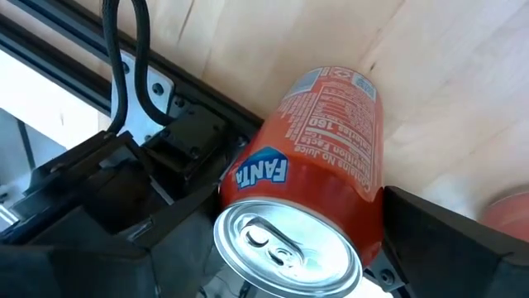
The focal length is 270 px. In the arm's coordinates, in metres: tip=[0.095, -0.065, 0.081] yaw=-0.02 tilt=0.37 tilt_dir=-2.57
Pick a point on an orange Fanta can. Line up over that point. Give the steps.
Orange Fanta can: at (318, 190)
Where the gripper would land: (291, 198)
Error right in the image ≈ 0.012 m
Error up in the image ≈ 0.019 m
Image right, in the arm's axes = (cos(yaw), sin(yaw)) = (cos(-0.02), sin(-0.02)) = (1.000, -0.020)
Image up, in the arm's axes = (-sin(yaw), cos(yaw)) = (0.020, 1.000)
Move = error right * image right + error up * image up = 0.012 * (1.000, -0.020) + 0.019 * (0.020, 1.000) = (0.012, 0.019) m
Target = tip + move = (0.095, -0.065) + (0.012, 0.019) = (0.107, -0.046) m
Length of the move = sqrt(0.012^2 + 0.019^2) = 0.022 m
Lined up before the move (within 0.02 m)? 0.022 >= 0.02, so no
